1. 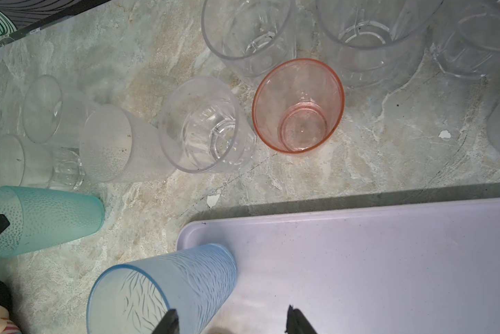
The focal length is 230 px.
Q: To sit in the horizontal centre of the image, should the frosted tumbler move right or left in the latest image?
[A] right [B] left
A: A
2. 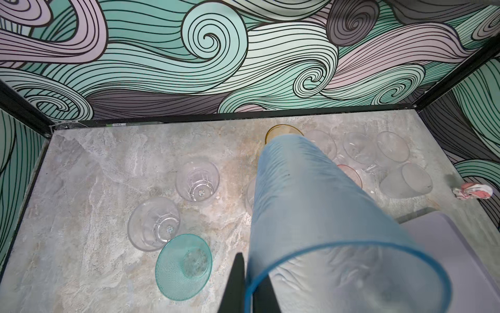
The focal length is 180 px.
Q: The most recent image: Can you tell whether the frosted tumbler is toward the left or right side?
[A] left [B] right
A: B
